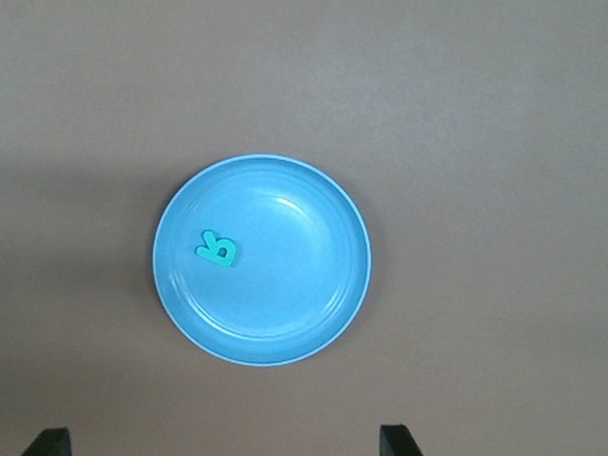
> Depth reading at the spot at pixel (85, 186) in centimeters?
About 47.4 cm
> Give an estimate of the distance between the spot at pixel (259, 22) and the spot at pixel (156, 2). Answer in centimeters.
About 9.2 cm
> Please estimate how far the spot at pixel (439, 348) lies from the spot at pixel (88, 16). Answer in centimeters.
About 44.9 cm
